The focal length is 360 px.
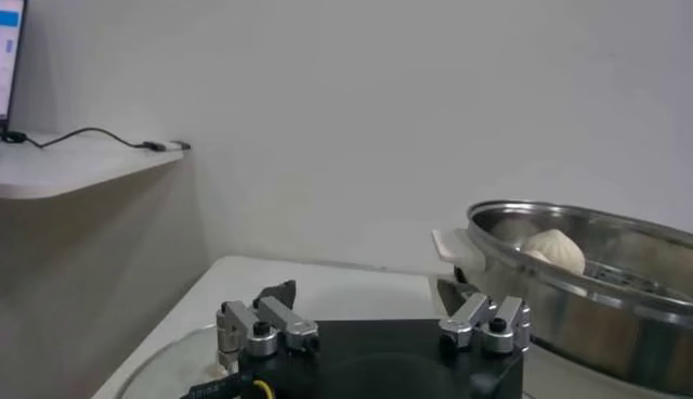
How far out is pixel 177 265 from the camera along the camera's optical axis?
807 millimetres

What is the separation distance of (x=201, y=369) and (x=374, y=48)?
586 mm

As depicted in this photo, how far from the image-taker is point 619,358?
0.273m

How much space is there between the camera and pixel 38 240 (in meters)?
0.815

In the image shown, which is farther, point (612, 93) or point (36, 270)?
point (36, 270)

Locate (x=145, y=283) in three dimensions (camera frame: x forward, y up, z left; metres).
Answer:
(0.825, -0.181, 0.467)

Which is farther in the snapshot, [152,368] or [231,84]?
[231,84]

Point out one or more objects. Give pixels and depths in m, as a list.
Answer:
- steamer [606,304]: 0.271 m

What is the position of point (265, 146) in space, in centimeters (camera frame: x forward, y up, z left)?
(72.2, 11.8, 16.3)

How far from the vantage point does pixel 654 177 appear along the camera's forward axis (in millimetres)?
688

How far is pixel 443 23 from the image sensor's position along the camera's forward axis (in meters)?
0.640

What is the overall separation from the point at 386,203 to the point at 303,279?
0.736 feet

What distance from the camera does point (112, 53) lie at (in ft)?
2.286

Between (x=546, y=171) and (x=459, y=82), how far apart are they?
245mm

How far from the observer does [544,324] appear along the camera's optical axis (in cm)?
30.3

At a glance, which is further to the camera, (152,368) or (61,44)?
(61,44)

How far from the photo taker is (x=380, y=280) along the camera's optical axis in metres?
0.720

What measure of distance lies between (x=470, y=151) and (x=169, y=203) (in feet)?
2.090
